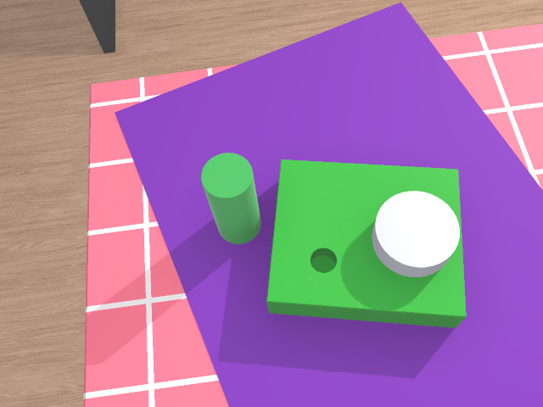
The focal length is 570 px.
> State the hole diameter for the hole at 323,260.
~2 cm
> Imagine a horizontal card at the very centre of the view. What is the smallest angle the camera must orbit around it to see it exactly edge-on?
~64°
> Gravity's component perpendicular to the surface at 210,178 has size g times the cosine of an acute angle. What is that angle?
~0°
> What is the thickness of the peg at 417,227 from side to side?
~5 cm
